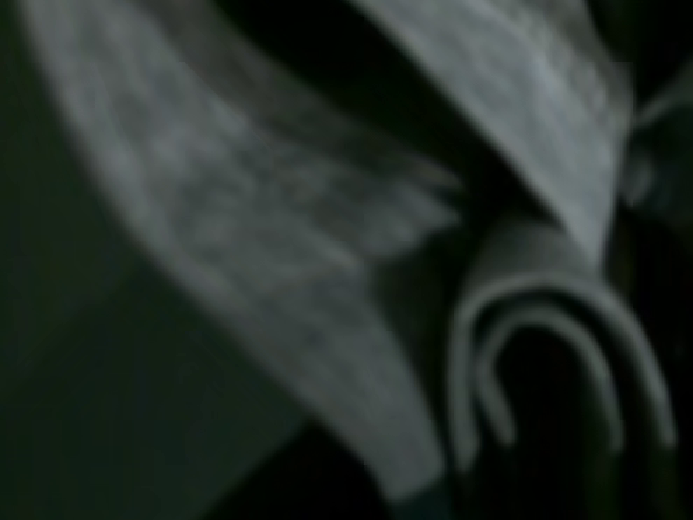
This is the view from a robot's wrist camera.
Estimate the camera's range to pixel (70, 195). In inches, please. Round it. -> ~6 in
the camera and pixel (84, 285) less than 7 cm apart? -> no
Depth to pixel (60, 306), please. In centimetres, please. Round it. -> ~15 cm
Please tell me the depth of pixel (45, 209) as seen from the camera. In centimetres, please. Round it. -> ~15 cm
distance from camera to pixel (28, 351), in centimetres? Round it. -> ~15 cm
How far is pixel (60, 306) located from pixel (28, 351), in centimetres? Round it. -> ~1 cm
